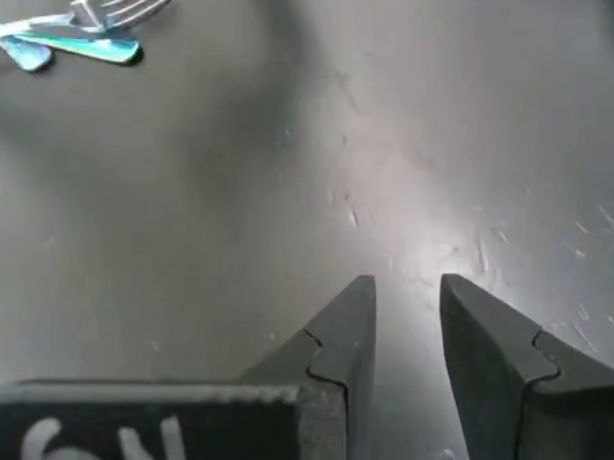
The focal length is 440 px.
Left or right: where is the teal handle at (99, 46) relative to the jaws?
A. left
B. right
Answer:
A
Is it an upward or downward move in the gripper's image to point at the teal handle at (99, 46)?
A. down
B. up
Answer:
B
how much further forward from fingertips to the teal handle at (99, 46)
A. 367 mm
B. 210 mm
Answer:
B
